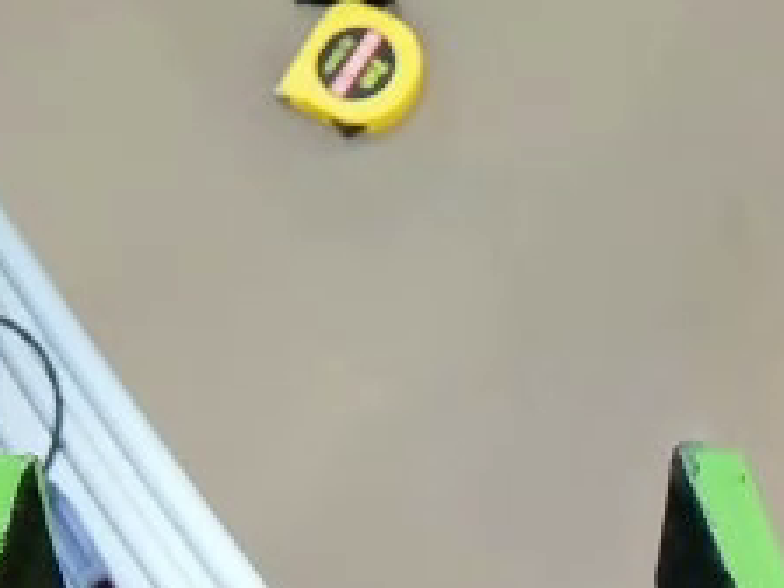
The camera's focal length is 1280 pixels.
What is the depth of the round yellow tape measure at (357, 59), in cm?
63.0
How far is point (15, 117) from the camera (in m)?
0.685
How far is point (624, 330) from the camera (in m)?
0.561
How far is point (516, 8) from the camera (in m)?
0.635
